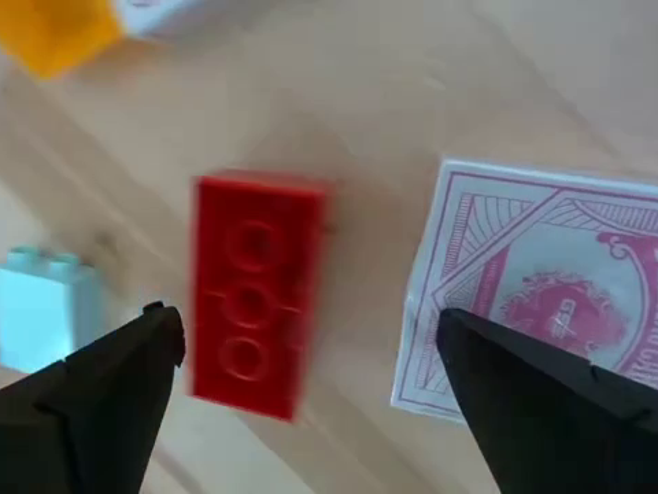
1. To move the pale green brick seen at (37, 316) toward the middle of the image, do I slide it left or right?
right
2. If something is placed just right of the red brick seen at (252, 309) in the picture, is it on the side of the red brick seen at (252, 309) that faces the pale green brick seen at (37, 316)?
no
3. If the card seen at (557, 309) were shoved sideways into the red brick seen at (252, 309), which side of the card seen at (557, 309) would take the hit, right or left, as the camera sees it?
left
